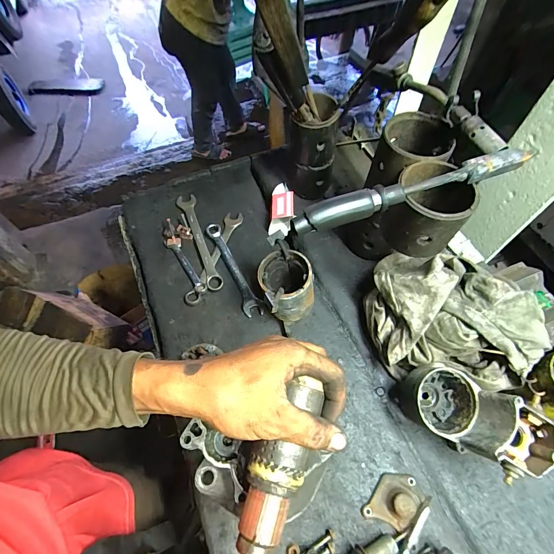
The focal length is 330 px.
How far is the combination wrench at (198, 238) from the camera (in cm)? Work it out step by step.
Edges: (182, 196), (214, 291)
Physical span across the view ≈ 18.3 cm
Apparent span = √((214 - 182)² + (291 - 196)²) = 100 px
Distance = focal length × physical span / apparent span = 330 × 18.3 / 100 = 60.4 cm
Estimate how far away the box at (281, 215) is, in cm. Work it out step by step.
Edges: (283, 183), (277, 239)
Physical span across the view ≈ 10.7 cm
Apparent span = √((283 - 277)² + (239 - 183)²) = 56 px
Distance = focal length × physical span / apparent span = 330 × 10.7 / 56 = 63.1 cm
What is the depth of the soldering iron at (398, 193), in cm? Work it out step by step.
Edges: (292, 225), (531, 153)
Physical span across the view ≈ 26.7 cm
Apparent span = √((531 - 292)² + (225 - 153)²) = 250 px
Distance = focal length × physical span / apparent span = 330 × 26.7 / 250 = 35.2 cm
